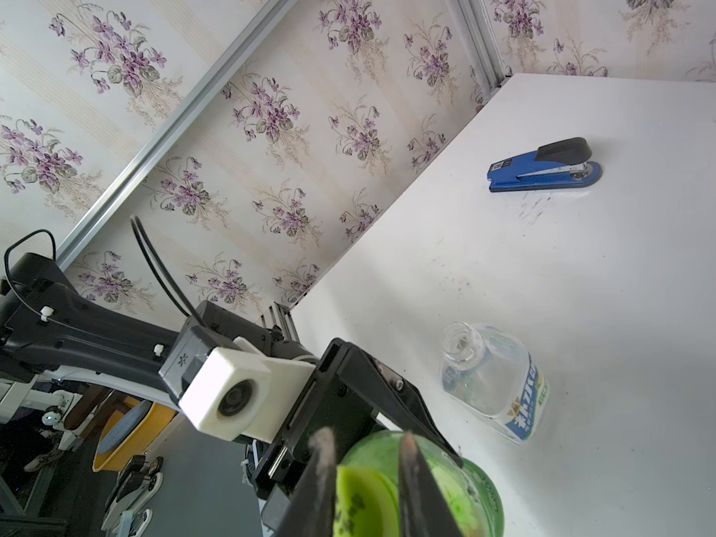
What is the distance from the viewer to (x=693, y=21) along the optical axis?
0.417 meters

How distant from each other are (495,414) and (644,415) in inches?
6.81

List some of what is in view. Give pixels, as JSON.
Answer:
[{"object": "clear bottle", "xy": [495, 383]}]

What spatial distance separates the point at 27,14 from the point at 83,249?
1.072 feet

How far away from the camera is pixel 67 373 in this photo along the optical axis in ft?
1.096

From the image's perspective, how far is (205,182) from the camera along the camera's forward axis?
64.3 centimetres

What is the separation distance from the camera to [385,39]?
0.659 m

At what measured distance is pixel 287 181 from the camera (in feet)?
2.308

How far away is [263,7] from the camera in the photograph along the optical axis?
0.534 meters

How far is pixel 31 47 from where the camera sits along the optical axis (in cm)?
47.3

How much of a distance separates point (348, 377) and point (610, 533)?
279 mm

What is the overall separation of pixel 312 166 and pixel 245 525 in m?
0.624

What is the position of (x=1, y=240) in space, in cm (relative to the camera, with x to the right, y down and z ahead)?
(-60.3, -4.5, 55.3)

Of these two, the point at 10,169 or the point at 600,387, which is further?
the point at 10,169

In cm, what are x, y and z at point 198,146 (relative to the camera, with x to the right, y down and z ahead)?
(-29.9, -21.5, 61.2)

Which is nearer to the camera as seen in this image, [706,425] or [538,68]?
[706,425]

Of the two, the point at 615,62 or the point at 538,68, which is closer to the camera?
the point at 615,62

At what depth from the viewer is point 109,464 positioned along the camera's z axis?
2.564 feet
